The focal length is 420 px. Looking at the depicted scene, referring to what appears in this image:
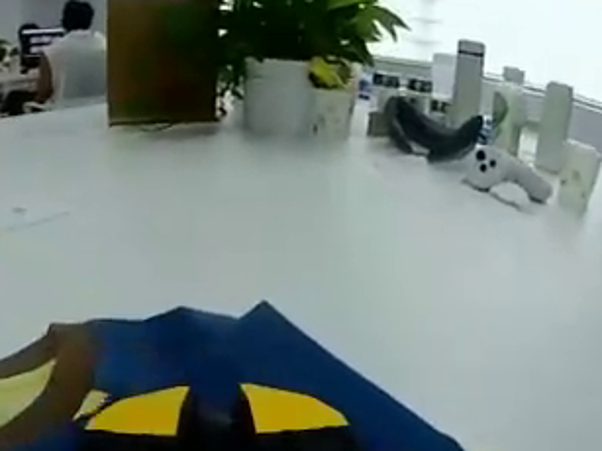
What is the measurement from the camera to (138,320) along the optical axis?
19.8 cm

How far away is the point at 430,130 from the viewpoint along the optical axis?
0.659 m

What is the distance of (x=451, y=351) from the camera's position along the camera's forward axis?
214mm

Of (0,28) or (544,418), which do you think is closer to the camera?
(544,418)

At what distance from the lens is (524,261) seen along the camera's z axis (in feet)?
1.084

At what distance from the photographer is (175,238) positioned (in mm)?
301

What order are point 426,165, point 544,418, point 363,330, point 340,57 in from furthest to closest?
1. point 340,57
2. point 426,165
3. point 363,330
4. point 544,418

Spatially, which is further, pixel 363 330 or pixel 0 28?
pixel 0 28

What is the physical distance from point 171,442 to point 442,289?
236 millimetres

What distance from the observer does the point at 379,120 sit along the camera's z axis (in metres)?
0.768

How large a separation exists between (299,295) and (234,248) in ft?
0.237

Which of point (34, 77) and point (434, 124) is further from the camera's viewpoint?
point (34, 77)

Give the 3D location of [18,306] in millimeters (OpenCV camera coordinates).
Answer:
(-159, 50, 193)

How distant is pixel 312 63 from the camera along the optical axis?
2.072ft

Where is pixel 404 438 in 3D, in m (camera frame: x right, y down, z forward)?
(0.045, 0.084, 0.147)

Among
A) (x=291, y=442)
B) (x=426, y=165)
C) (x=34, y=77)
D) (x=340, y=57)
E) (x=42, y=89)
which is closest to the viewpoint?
(x=291, y=442)

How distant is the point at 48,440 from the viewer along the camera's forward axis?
0.118 meters

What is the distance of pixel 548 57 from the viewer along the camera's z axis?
1.684 meters

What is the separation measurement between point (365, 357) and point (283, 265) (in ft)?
0.328

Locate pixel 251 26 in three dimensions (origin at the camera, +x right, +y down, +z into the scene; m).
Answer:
(-0.070, -0.322, 0.612)

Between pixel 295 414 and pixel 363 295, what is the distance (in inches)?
6.72

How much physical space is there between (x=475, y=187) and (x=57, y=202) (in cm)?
50.0

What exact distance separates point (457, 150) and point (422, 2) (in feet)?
5.954
